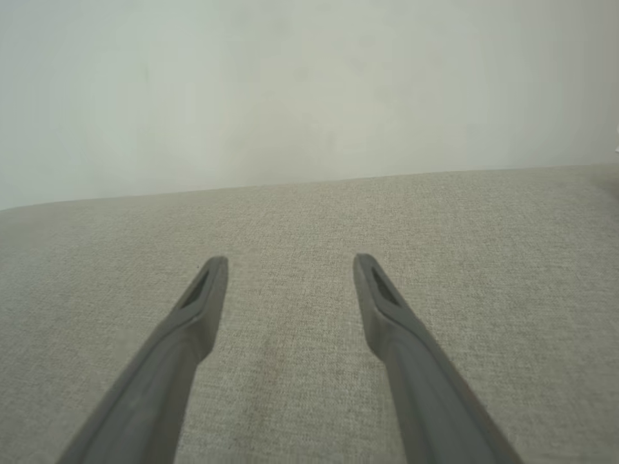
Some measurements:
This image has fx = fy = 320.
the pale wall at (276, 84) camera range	17.4 inches
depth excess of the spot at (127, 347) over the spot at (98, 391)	0.8 inches
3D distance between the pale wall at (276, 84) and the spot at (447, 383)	17.8 inches
